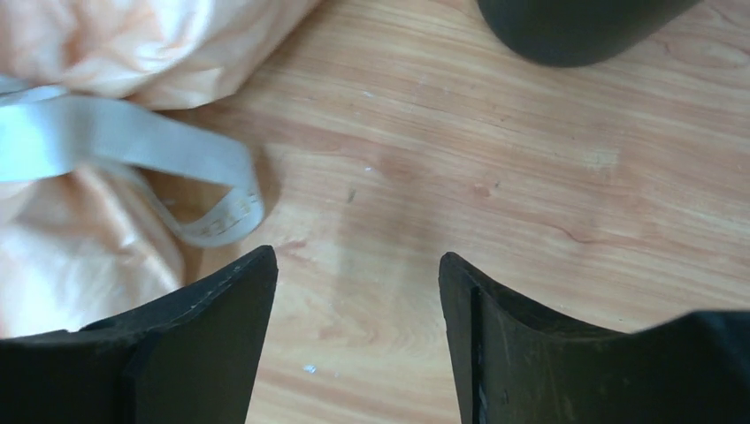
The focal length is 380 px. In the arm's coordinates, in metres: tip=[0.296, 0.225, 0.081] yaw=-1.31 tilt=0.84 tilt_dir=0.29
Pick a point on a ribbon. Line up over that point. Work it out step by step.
Ribbon: at (66, 128)
Going straight down, the gripper lands at: (365, 237)
Gap right in the image: about -0.108 m
Gap up in the image: about 0.049 m
Image right, in the arm's axes = (cos(yaw), sin(yaw)) = (cos(-1.31), sin(-1.31)) = (0.258, -0.966)
Image up, in the arm's axes = (-sin(yaw), cos(yaw)) = (0.966, 0.258)
Move = gap right * image right + gap up * image up = -0.108 * (0.258, -0.966) + 0.049 * (0.966, 0.258) = (0.019, 0.117) m
New position = tip + move = (0.296, 0.225) + (0.019, 0.117) = (0.315, 0.342) m
Length of the move = sqrt(0.019^2 + 0.117^2) = 0.119 m
Lined up to begin with (within 0.02 m)? 0.119 >= 0.02, so no
